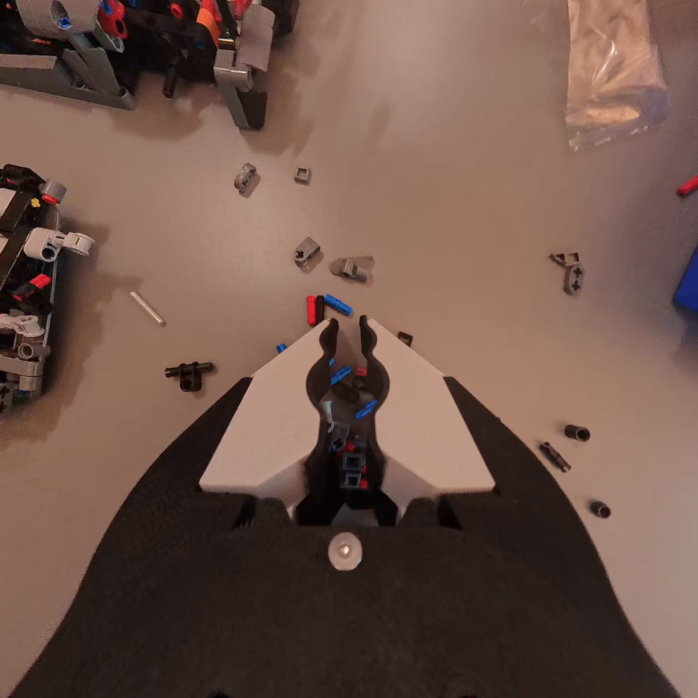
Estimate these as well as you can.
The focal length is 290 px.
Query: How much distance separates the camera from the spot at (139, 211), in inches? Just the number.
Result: 6.5
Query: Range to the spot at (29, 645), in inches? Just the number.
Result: 5.8
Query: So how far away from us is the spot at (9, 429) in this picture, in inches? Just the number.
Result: 6.1
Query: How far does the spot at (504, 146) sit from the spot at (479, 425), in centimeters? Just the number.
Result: 17.2
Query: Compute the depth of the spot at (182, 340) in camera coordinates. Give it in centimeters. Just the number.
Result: 16.0
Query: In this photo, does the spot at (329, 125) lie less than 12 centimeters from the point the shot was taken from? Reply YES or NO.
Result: NO
